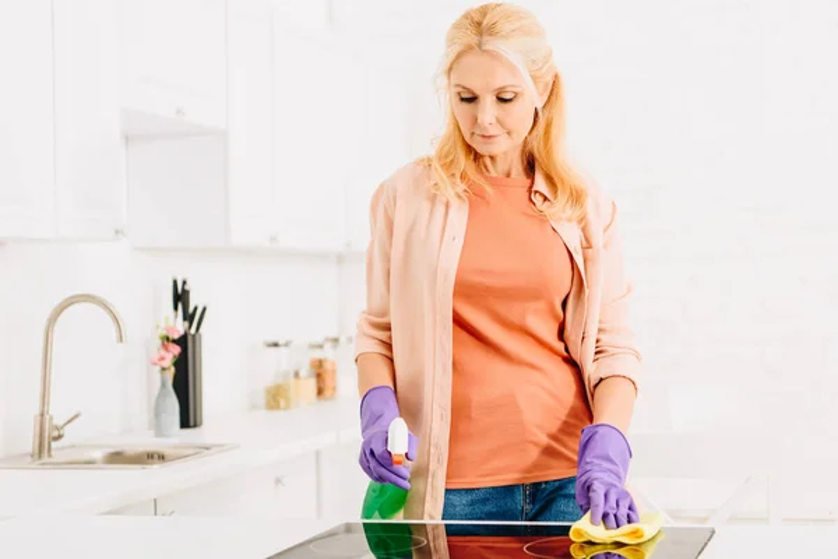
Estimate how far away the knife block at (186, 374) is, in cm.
326.6
